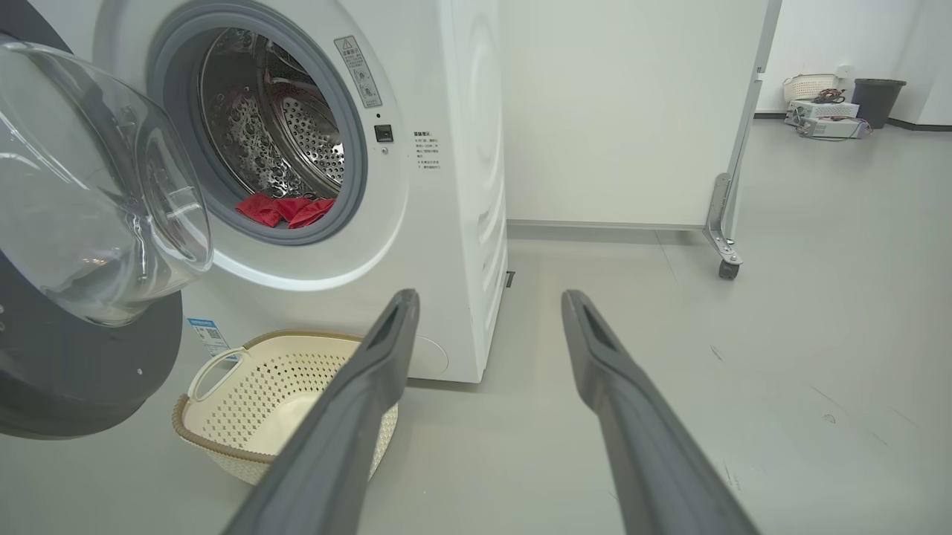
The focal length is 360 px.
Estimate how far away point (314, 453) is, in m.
0.063
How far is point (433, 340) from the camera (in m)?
0.616
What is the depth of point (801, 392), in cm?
61.1
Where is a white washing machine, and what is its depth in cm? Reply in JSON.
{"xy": [348, 123], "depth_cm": 45.8}
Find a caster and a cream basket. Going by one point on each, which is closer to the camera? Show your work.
Caster: at (729, 270), depth ≈ 91.9 cm
Cream basket: at (239, 420), depth ≈ 59.4 cm
Compare the depths: 59.4 < 91.9
Closer: cream basket
